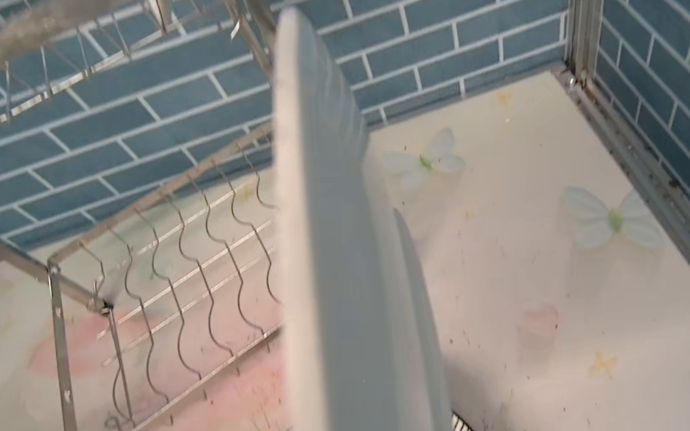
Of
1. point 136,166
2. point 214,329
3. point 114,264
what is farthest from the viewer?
point 136,166

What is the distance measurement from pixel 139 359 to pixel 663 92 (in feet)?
2.203

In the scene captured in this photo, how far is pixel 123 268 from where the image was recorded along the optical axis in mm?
641

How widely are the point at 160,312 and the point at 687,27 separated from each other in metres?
0.659

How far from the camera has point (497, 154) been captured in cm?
52.8

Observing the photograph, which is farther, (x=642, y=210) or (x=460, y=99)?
(x=460, y=99)

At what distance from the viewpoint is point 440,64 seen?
0.615 m

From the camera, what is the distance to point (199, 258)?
23.66 inches

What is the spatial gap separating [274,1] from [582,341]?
19.21 inches

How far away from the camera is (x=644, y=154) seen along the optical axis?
464 mm

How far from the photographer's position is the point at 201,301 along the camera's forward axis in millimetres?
553

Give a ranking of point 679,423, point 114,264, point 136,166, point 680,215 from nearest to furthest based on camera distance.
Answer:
1. point 679,423
2. point 680,215
3. point 114,264
4. point 136,166

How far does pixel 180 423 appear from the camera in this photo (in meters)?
0.462

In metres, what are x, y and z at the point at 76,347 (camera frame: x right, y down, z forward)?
(-0.314, 0.151, 0.581)

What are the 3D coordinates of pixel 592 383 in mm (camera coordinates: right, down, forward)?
(217, 138, 333)

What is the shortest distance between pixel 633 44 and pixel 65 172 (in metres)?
0.779

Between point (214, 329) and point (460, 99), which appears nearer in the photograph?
point (214, 329)

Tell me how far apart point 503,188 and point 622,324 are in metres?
0.200

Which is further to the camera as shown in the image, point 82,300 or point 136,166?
point 136,166

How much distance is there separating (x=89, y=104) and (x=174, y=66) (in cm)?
12.0

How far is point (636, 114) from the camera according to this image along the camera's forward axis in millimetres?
513

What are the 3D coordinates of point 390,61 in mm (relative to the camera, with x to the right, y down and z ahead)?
(70, -197, 606)

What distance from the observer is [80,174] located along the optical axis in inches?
27.49
